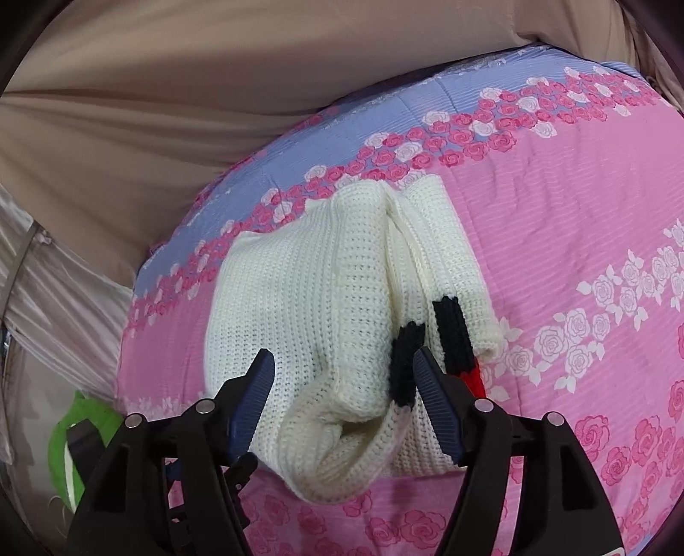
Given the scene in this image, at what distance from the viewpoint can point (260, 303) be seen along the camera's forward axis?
20.0 centimetres

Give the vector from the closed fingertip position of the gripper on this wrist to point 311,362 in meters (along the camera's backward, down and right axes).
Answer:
(-0.033, 0.009, -0.021)

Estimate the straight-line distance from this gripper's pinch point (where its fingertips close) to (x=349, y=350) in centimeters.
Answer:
1.5

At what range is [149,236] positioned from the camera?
66.3cm

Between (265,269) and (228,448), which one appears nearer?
(228,448)

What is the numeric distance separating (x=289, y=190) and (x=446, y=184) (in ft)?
0.781

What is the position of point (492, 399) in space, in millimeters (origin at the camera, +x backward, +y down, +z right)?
(-159, 80, 108)

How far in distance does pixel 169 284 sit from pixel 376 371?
538mm

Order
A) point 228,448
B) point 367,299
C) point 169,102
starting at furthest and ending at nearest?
point 169,102
point 367,299
point 228,448

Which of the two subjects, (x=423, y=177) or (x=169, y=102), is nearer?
(x=423, y=177)

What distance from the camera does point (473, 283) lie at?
0.559ft

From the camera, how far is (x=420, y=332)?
0.149m

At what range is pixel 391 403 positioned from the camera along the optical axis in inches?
5.25

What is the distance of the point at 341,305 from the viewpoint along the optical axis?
15.6 centimetres

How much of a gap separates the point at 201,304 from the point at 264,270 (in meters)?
0.240

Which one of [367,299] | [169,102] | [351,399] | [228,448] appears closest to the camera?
[228,448]

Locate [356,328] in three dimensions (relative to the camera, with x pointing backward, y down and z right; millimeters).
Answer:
(-148, 22, 7)

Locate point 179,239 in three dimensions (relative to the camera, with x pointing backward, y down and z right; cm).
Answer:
(-55.2, -12.3, -40.1)

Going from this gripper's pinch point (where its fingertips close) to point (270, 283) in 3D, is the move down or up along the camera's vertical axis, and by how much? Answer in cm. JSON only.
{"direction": "up", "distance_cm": 4.1}

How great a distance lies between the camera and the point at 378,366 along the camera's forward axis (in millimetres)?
140

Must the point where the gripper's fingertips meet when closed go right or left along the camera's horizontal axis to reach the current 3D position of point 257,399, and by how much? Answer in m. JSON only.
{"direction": "left", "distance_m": 0.035}

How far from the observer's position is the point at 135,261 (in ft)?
2.116

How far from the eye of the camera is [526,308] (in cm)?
17.0

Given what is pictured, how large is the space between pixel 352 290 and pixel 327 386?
0.190ft

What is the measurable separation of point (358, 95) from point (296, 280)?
458 millimetres

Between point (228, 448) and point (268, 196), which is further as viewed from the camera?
point (268, 196)

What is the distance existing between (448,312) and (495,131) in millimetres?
253
